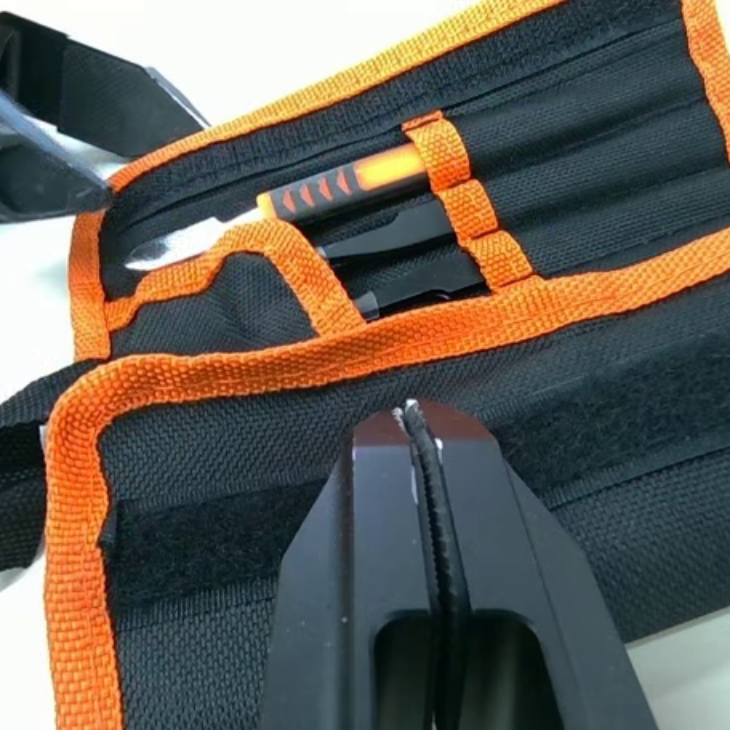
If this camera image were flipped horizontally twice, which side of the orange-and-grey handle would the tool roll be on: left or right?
right
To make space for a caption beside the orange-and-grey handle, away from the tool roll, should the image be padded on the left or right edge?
left
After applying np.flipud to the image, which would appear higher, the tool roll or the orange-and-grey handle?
the tool roll
